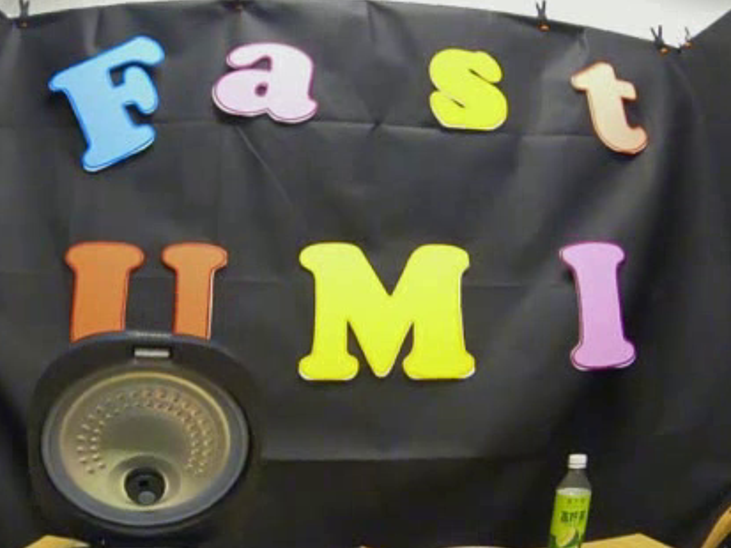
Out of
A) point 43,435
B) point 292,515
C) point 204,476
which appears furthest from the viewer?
point 292,515

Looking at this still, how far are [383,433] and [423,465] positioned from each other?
10.5 cm

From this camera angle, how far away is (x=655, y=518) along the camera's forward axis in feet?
3.081

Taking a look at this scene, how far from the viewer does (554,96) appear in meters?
1.167

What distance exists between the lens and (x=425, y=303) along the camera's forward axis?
1.054 meters

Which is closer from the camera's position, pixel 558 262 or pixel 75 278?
pixel 75 278

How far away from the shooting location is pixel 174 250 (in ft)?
3.303

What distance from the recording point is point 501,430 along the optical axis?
3.321 feet

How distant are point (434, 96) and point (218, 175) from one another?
19.40 inches

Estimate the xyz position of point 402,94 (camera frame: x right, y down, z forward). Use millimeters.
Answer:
(93, -427, 1139)

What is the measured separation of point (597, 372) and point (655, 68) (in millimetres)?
805

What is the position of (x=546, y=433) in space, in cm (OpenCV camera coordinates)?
(36.4, 33.8, 102.3)

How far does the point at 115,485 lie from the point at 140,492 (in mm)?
26

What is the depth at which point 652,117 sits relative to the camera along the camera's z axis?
112.3 centimetres

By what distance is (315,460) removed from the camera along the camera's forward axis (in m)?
0.957

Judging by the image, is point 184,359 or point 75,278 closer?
point 184,359

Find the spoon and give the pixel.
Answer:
(714,538)

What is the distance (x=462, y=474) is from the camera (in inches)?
38.91
